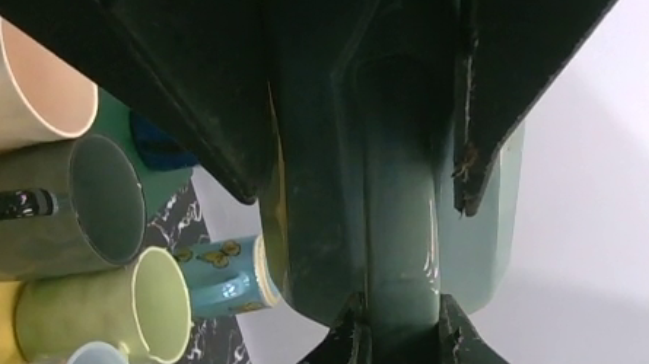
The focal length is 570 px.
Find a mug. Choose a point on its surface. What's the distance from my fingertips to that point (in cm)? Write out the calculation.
Where the fingertips would meet: pixel (404, 302), depth ≈ 14.9 cm
Mug: pixel (47, 210), depth ≈ 32.0 cm
Forward = object depth - fingertip depth = 32.0 - 14.9 = 17.1 cm
Right of the fingertips ≈ -20.4 cm
Down from the fingertips ≈ -2.9 cm
Total distance = sqrt(forward^2 + right^2 + down^2) = sqrt(17.1^2 + (-20.4)^2 + (-2.9)^2) = 26.8 cm
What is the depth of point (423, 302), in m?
0.119
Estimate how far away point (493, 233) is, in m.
0.143
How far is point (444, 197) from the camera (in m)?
0.131
